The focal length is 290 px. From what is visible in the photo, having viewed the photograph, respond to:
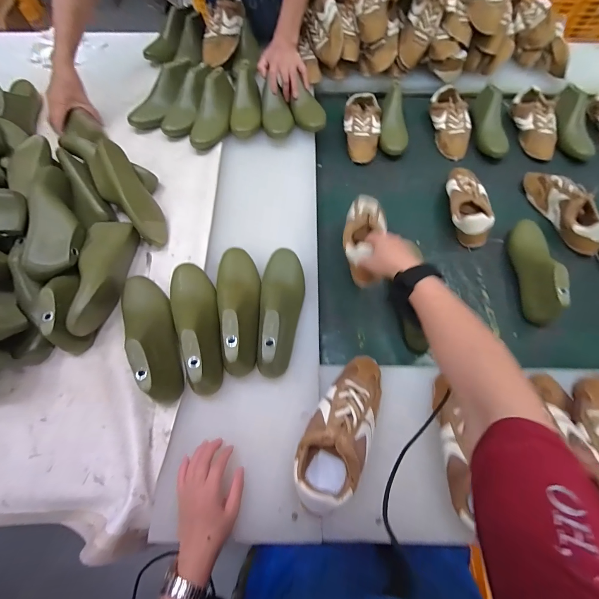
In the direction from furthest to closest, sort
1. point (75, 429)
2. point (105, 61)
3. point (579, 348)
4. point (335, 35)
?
point (105, 61)
point (335, 35)
point (579, 348)
point (75, 429)

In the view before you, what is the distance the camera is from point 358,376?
46.4 cm

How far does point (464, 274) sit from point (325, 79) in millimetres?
692

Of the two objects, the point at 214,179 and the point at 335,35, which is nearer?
the point at 214,179

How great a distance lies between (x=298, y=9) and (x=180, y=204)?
596 mm

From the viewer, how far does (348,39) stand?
0.830 metres

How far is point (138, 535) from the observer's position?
424mm

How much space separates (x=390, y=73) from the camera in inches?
34.13

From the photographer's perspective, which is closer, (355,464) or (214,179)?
(355,464)

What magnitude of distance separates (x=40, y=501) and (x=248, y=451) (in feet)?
1.000

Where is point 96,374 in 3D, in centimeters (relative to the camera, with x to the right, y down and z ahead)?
(-34.8, 12.9, 50.5)

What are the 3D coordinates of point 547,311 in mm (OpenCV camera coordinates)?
(464, 23, 552)

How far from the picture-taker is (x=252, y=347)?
1.607 ft

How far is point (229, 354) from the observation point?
443mm

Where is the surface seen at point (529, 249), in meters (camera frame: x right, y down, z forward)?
(0.471, -0.102, 0.603)

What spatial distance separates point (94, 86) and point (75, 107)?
0.241 metres

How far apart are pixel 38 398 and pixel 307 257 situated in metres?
0.533

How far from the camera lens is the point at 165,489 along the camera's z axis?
440mm

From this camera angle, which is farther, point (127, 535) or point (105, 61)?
point (105, 61)

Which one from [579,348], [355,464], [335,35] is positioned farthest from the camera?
[335,35]

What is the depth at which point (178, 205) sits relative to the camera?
658mm

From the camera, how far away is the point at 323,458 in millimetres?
442

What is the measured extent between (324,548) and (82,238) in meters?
0.669
